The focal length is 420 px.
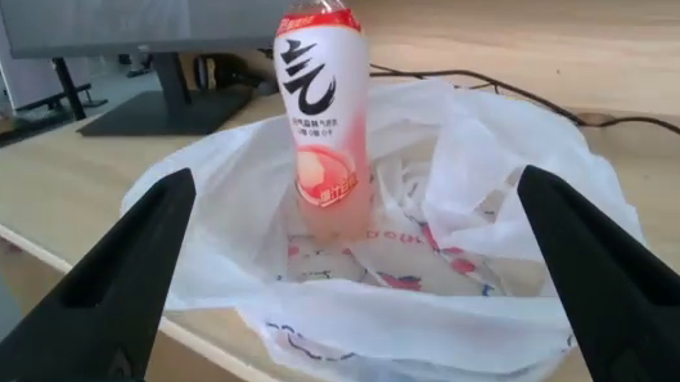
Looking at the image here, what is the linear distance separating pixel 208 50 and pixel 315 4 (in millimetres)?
350

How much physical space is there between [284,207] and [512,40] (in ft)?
1.17

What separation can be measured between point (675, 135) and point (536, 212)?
0.42 m

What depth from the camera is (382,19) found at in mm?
558

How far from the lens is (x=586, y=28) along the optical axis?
1.515 feet

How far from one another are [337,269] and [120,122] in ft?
1.65

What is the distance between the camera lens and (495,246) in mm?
266

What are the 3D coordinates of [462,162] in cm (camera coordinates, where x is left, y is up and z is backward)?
(-8.9, 2.0, -31.0)

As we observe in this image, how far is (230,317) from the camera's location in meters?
0.25

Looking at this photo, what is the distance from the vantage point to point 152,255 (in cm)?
9.2

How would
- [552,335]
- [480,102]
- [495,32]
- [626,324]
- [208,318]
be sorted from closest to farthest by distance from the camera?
[626,324] < [552,335] < [208,318] < [480,102] < [495,32]

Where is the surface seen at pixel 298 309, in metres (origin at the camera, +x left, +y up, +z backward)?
(0.021, -0.060, -0.209)

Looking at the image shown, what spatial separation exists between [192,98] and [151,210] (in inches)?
24.56

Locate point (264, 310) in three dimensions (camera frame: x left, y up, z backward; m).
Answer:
(0.039, -0.061, -0.213)

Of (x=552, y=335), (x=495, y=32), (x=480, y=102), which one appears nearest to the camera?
(x=552, y=335)

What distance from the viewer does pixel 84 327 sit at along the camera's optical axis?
2.71 inches

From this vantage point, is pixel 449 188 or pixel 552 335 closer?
pixel 552 335

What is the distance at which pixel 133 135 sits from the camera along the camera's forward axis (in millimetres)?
580

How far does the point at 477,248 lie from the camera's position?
276 mm

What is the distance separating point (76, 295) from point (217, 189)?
0.22 meters

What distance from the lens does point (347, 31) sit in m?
0.25

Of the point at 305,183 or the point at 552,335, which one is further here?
the point at 305,183
